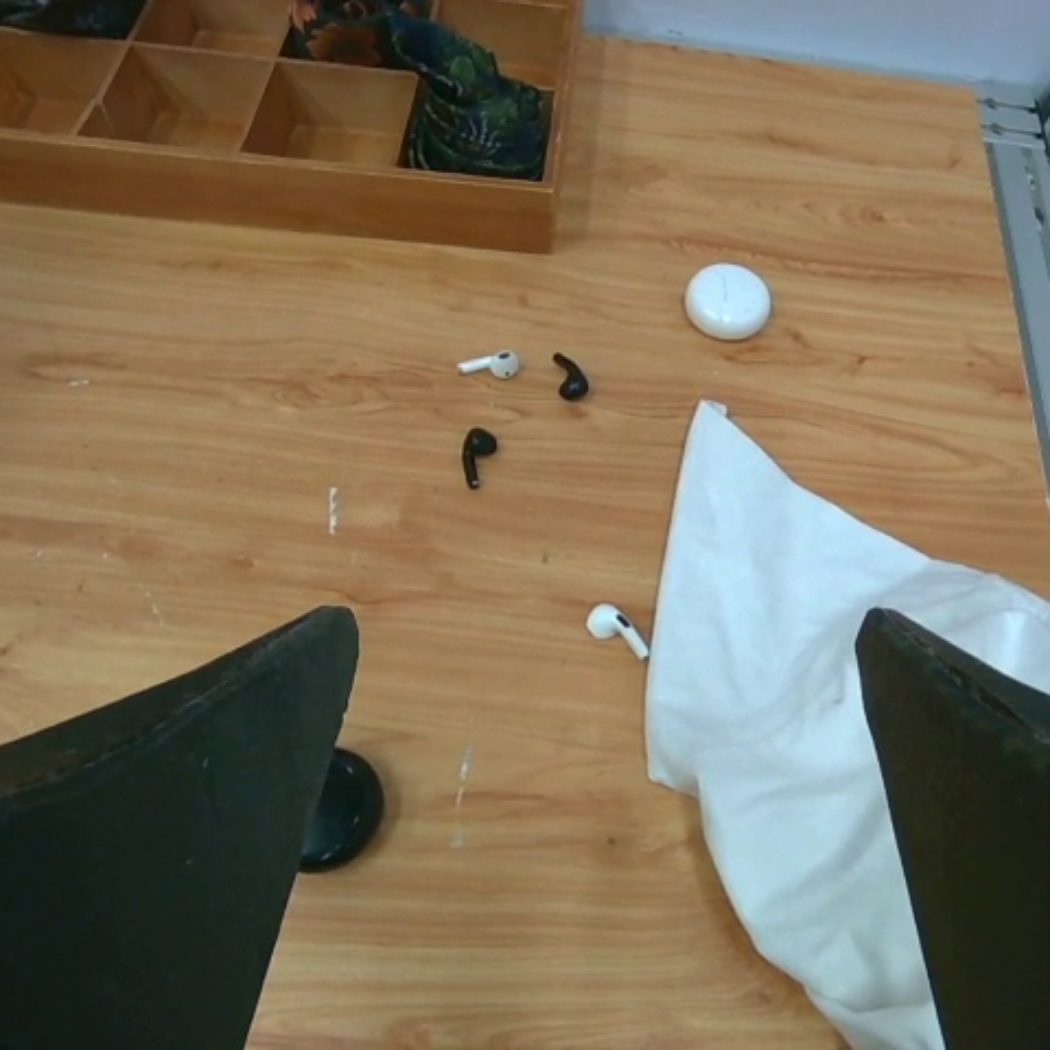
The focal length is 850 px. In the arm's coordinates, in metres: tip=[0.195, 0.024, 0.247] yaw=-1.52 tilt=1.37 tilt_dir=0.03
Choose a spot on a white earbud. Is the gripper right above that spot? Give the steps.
White earbud: pixel (607, 622)
Going straight down, the gripper lands at: (567, 839)
Error right in the image ≈ 0.014 m
Error up in the image ≈ 0.095 m
Image right, in the arm's axes = (cos(yaw), sin(yaw)) = (cos(-1.52), sin(-1.52)) = (0.051, -0.999)
Image up, in the arm's axes = (-sin(yaw), cos(yaw)) = (0.999, 0.051)
Move = error right * image right + error up * image up = 0.014 * (0.051, -0.999) + 0.095 * (0.999, 0.051) = (0.096, -0.009) m
Target = tip + move = (0.195, 0.024) + (0.096, -0.009) = (0.291, 0.015) m
Distance to move = sqrt(0.096^2 + (-0.009)^2) = 0.096 m
Lined up (within 0.02 m)? 0.096 >= 0.02, so no
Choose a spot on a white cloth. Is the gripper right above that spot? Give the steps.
White cloth: pixel (771, 574)
Going straight down, the gripper lands at: (567, 839)
Error right in the image ≈ 0.094 m
Error up in the image ≈ 0.125 m
Image right, in the arm's axes = (cos(yaw), sin(yaw)) = (cos(-1.52), sin(-1.52)) = (0.051, -0.999)
Image up, in the arm's axes = (-sin(yaw), cos(yaw)) = (0.999, 0.051)
Move = error right * image right + error up * image up = 0.094 * (0.051, -0.999) + 0.125 * (0.999, 0.051) = (0.130, -0.088) m
Target = tip + move = (0.195, 0.024) + (0.130, -0.088) = (0.325, -0.064) m
Distance to move = sqrt(0.130^2 + (-0.088)^2) = 0.157 m
Lined up (within 0.02 m)? 0.157 >= 0.02, so no
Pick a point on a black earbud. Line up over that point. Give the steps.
Black earbud: pixel (480, 442)
Going straight down, the gripper lands at: (567, 839)
Error right in the image ≈ -0.054 m
Error up in the image ≈ 0.191 m
Image right, in the arm's axes = (cos(yaw), sin(yaw)) = (cos(-1.52), sin(-1.52)) = (0.051, -0.999)
Image up, in the arm's axes = (-sin(yaw), cos(yaw)) = (0.999, 0.051)
Move = error right * image right + error up * image up = -0.054 * (0.051, -0.999) + 0.191 * (0.999, 0.051) = (0.188, 0.064) m
Target = tip + move = (0.195, 0.024) + (0.188, 0.064) = (0.383, 0.088) m
Distance to move = sqrt(0.188^2 + 0.064^2) = 0.199 m
Lined up to begin with (within 0.02 m)? 0.199 >= 0.02, so no
